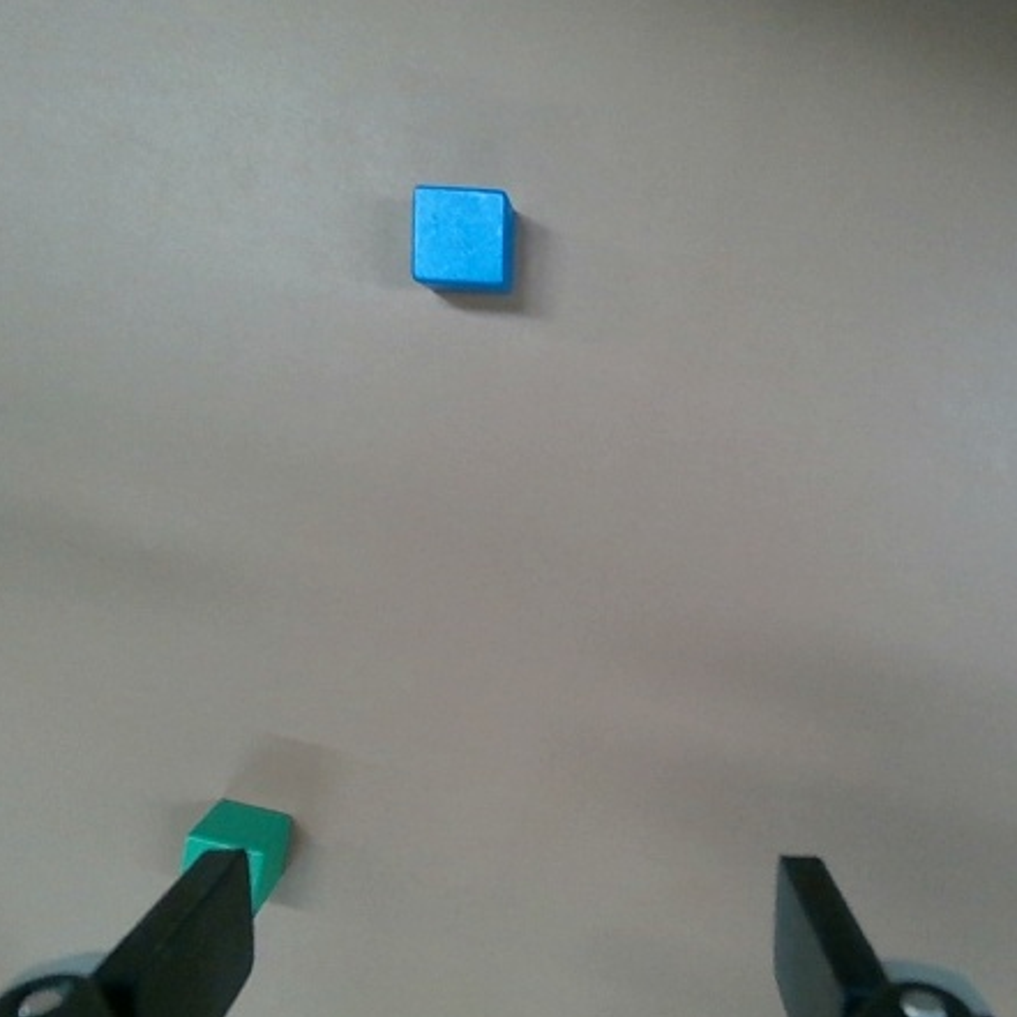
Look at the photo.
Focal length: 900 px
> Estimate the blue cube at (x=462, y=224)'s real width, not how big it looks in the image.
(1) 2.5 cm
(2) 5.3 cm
2
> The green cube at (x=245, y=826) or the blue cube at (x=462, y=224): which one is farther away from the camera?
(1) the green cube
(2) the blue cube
1
